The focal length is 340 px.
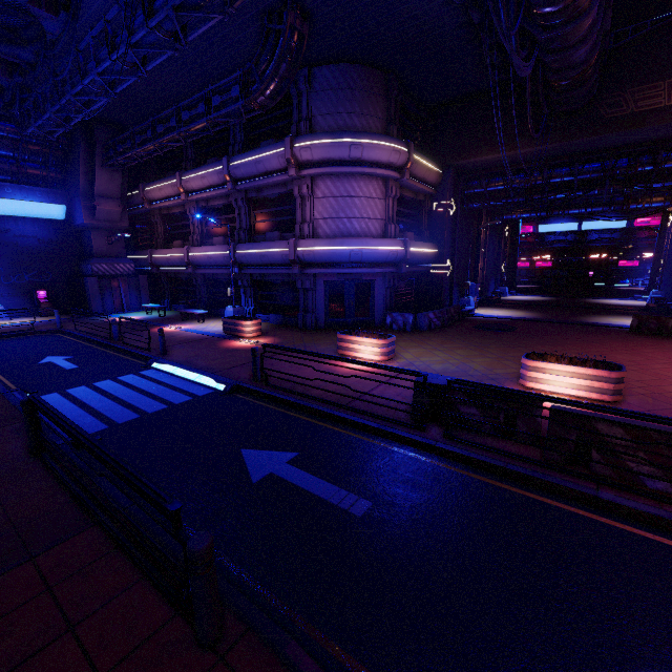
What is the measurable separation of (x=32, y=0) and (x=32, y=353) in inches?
493

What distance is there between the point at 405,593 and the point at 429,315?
15299 millimetres

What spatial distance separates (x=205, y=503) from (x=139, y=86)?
71.1 feet

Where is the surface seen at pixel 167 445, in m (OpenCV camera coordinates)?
(-3.48, 2.27, 6.94)

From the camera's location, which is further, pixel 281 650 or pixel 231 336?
pixel 231 336

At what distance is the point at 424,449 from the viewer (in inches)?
261

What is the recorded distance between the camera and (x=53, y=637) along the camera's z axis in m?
3.18

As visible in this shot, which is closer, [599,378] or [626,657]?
[626,657]

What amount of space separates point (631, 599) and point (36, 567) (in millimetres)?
6752

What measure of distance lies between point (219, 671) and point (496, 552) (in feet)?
11.0

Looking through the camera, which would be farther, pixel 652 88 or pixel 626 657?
pixel 652 88

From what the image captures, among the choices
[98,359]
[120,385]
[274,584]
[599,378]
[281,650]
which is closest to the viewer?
[281,650]

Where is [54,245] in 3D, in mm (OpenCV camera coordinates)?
(-20780, -6694, 24766)

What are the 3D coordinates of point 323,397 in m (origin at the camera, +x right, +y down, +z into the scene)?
(-0.32, 1.62, 8.88)

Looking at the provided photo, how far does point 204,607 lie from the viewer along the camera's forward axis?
297cm

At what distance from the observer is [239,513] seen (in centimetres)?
501

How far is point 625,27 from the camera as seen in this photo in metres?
14.0

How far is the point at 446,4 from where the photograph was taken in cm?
1230

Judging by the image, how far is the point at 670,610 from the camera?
140 inches

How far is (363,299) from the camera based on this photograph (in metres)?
18.4

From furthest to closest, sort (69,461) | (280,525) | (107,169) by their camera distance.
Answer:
1. (107,169)
2. (69,461)
3. (280,525)

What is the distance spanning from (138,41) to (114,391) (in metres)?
10.7

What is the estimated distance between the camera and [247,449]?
675cm
